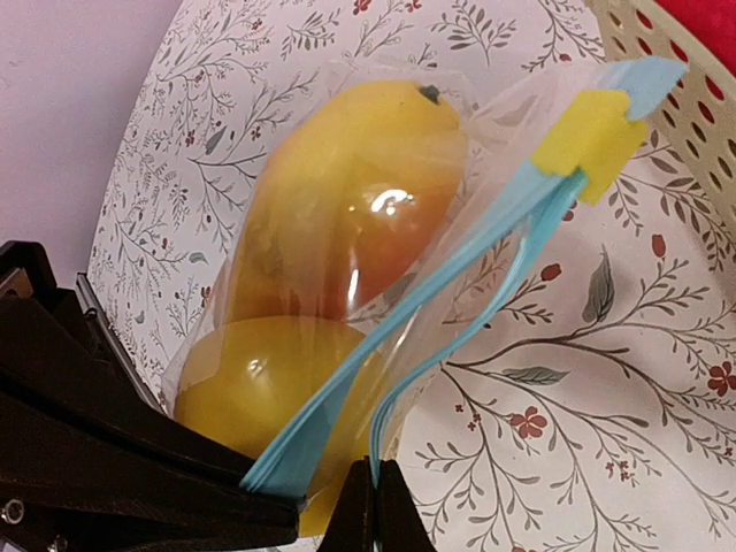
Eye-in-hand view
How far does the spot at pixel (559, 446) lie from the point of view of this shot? Estimated at 0.15 m.
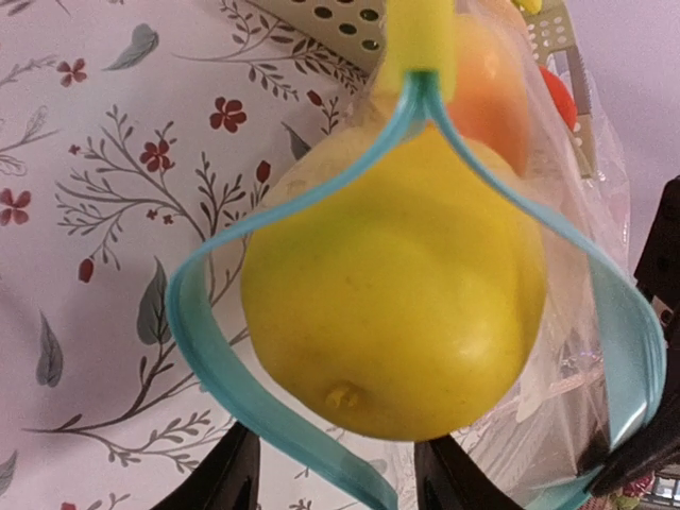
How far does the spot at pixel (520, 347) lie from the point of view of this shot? Estimated at 0.07 m.
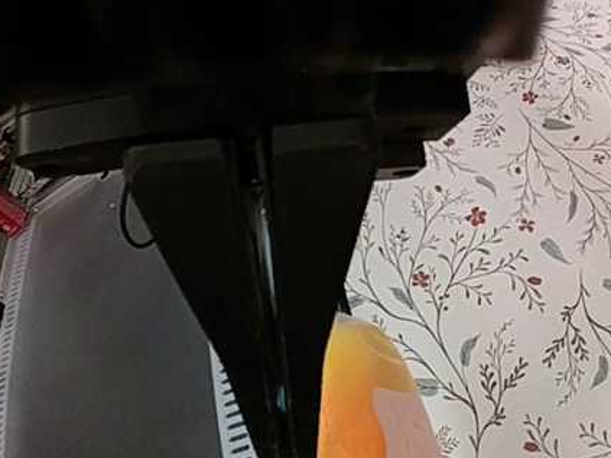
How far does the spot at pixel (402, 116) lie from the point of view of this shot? Estimated at 0.11 m.
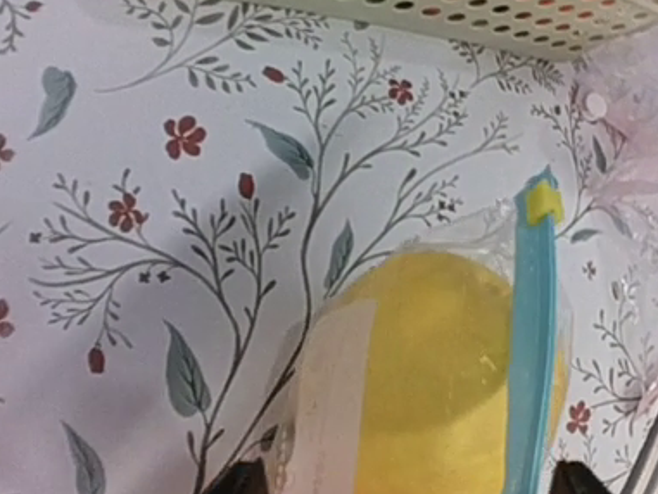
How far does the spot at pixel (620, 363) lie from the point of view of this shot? Estimated at 0.29 m.
